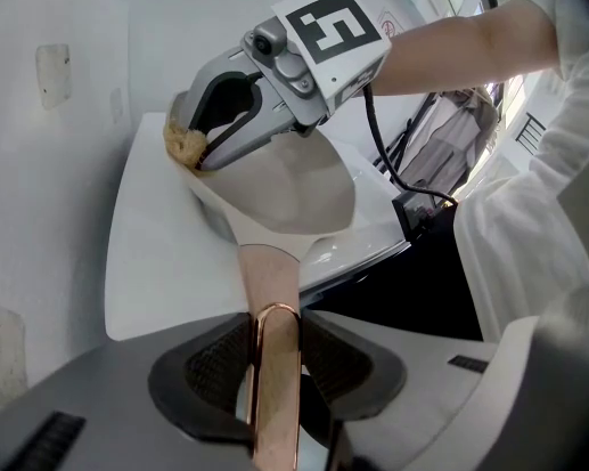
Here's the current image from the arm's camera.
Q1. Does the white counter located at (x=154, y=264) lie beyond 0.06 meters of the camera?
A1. Yes.

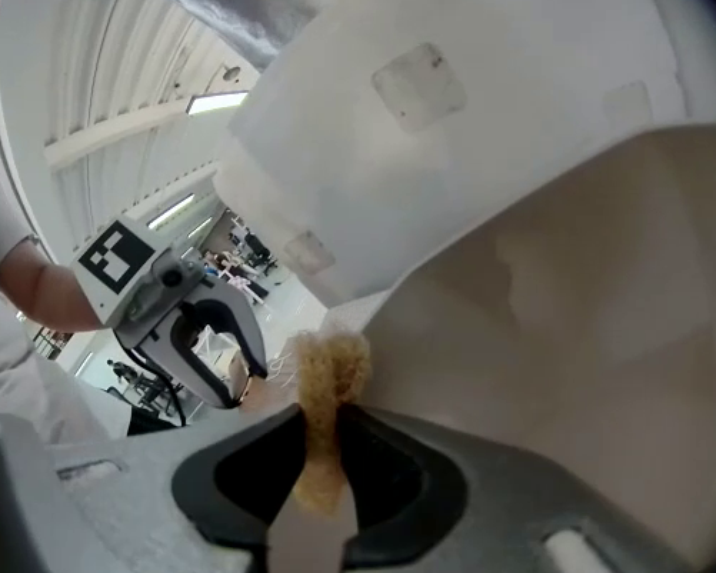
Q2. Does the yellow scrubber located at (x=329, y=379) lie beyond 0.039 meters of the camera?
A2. Yes.

